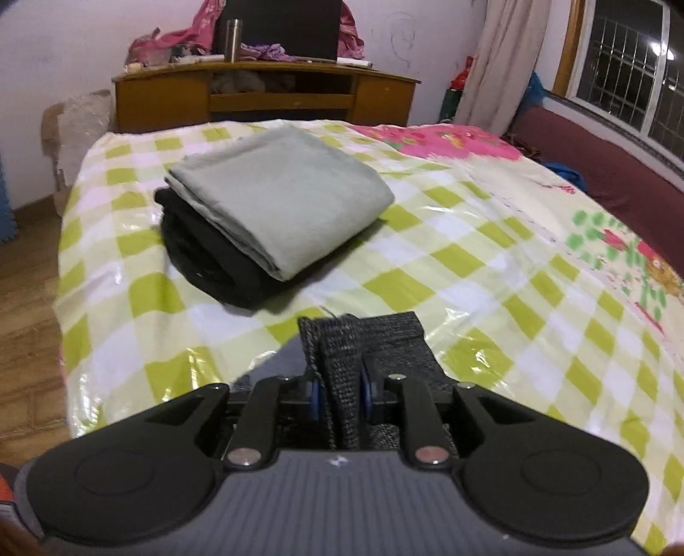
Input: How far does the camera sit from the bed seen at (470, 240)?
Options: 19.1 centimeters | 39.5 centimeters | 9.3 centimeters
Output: 39.5 centimeters
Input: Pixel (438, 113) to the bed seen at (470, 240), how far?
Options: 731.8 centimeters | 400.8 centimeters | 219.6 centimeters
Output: 219.6 centimeters
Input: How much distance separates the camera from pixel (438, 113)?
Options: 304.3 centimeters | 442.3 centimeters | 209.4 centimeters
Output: 209.4 centimeters
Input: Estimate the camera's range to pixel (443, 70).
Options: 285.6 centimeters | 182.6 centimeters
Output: 182.6 centimeters
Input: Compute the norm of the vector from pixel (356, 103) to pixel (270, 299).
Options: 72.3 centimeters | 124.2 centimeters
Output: 124.2 centimeters
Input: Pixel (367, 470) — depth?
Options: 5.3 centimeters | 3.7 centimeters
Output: 5.3 centimeters
